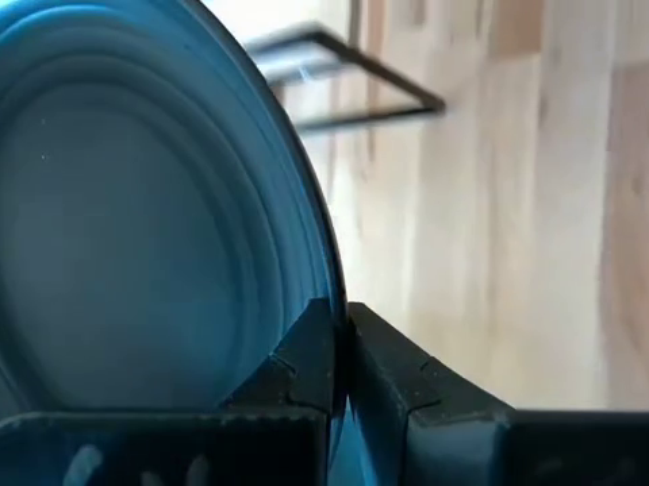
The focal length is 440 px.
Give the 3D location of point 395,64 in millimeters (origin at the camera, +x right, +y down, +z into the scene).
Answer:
(64, -163, 402)

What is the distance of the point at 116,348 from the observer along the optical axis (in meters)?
0.146

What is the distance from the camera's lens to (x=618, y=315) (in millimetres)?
296

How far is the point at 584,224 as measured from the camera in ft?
1.017

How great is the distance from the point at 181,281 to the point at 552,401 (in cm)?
29.1

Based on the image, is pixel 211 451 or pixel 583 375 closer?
pixel 211 451

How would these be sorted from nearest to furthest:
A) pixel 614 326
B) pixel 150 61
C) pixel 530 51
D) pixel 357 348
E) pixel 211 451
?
pixel 211 451 → pixel 357 348 → pixel 150 61 → pixel 614 326 → pixel 530 51

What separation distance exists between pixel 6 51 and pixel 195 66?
7.1 centimetres

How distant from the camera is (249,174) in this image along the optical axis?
0.116 meters

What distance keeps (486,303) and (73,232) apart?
0.970 ft

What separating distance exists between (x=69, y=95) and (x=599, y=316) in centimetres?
32.9

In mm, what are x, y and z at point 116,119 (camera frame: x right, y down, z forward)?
(-64, -38, 131)

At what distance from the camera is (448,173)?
369mm

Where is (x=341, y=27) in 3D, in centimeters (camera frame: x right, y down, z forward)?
(1.6, -21.6, 44.0)

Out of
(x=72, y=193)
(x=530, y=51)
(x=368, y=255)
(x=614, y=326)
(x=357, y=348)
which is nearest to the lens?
(x=357, y=348)

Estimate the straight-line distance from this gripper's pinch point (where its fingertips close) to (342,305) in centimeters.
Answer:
1.2

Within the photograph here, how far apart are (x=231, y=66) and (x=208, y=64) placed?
1.3 cm

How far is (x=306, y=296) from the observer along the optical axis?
0.377ft

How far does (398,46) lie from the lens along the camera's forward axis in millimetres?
402

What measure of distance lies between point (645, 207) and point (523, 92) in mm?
117

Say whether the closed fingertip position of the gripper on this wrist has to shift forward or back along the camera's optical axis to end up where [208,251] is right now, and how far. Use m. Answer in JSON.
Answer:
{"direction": "forward", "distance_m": 0.023}

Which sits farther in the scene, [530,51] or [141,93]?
[530,51]

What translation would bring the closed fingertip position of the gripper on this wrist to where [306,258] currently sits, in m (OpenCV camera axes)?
(-0.009, -0.016, 0.003)

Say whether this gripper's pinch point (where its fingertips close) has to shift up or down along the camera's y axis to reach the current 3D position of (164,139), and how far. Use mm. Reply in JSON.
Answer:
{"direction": "up", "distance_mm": 51}

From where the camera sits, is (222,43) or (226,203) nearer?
(222,43)

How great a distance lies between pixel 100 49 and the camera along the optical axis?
12.1 cm

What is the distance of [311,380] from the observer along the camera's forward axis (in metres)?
0.066
